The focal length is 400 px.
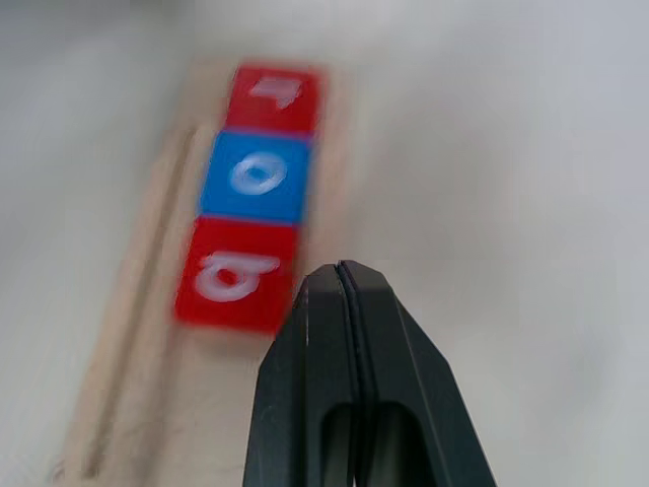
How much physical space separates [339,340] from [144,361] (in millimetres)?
67

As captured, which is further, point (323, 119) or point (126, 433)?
point (323, 119)

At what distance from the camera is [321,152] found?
0.14m

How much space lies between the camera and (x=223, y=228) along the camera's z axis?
10.8 centimetres

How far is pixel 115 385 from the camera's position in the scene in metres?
0.10

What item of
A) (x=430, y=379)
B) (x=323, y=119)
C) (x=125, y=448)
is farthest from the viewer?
(x=323, y=119)

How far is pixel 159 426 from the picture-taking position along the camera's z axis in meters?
0.10

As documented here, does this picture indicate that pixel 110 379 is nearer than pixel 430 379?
No

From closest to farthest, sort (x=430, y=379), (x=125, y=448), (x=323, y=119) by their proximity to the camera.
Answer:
(x=430, y=379) < (x=125, y=448) < (x=323, y=119)

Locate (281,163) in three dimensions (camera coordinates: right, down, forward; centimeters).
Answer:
(-1.1, -2.3, 11.9)

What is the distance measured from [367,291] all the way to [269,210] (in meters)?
0.05

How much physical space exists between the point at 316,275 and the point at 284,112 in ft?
0.21

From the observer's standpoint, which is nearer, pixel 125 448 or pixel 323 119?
pixel 125 448

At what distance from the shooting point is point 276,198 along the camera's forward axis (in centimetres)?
11.4

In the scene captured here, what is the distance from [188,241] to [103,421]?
5.0 cm

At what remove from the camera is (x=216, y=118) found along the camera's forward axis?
142mm

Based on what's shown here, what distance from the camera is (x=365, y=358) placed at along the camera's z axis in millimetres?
62

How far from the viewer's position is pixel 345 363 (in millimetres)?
61

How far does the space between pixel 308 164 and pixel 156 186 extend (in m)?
0.05

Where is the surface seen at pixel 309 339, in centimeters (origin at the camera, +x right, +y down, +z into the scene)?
(-0.2, 1.5, 6.4)

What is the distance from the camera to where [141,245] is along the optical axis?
12.1cm

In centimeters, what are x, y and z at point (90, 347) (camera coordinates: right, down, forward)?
(-6.3, 2.9, 11.0)

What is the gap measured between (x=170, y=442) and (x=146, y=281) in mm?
44
